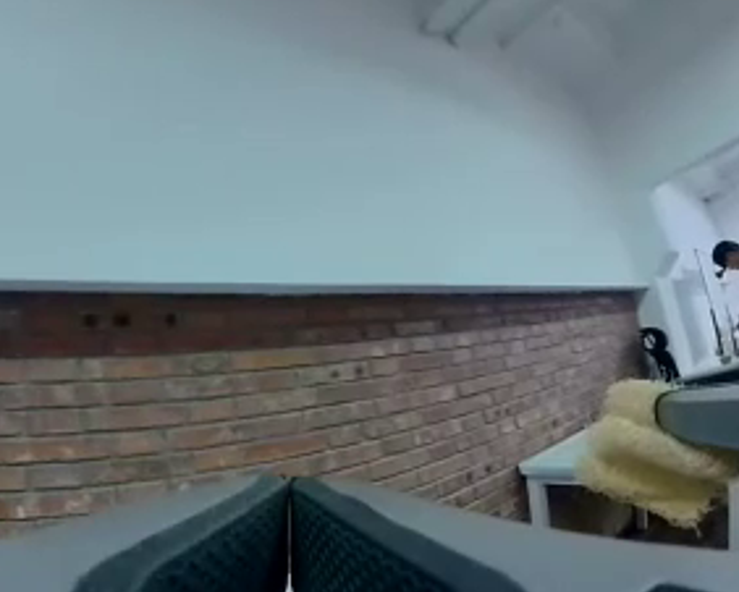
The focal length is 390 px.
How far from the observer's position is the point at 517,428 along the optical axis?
1.544 m

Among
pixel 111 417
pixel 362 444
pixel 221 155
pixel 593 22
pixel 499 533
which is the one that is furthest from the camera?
pixel 593 22

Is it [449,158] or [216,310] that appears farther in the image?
[449,158]

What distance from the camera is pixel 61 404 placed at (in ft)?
2.195

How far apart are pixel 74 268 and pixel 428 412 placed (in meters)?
1.091

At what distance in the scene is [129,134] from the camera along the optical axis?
2.571 feet

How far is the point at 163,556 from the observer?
6.2 cm

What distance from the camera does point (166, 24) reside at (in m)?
0.924

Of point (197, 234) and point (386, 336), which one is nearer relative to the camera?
point (197, 234)

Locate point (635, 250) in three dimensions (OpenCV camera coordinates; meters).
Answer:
(1.943, -0.315, 2.721)

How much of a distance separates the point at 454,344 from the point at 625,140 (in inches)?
104.76

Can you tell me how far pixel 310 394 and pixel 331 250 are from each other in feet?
1.294

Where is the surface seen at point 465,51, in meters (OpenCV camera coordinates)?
(0.569, -1.328, 1.990)

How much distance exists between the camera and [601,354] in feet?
7.183

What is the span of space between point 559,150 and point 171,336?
2.417m

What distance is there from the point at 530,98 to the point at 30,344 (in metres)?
2.789

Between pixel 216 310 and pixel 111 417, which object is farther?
pixel 216 310

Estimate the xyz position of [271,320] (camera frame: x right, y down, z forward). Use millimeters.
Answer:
(-261, 68, 1036)

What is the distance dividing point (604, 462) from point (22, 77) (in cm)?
122.1

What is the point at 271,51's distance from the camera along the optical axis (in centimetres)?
113.8

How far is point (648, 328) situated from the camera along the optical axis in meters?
2.537

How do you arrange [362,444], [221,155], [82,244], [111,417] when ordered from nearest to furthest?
[82,244]
[111,417]
[221,155]
[362,444]

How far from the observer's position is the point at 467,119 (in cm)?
173.0
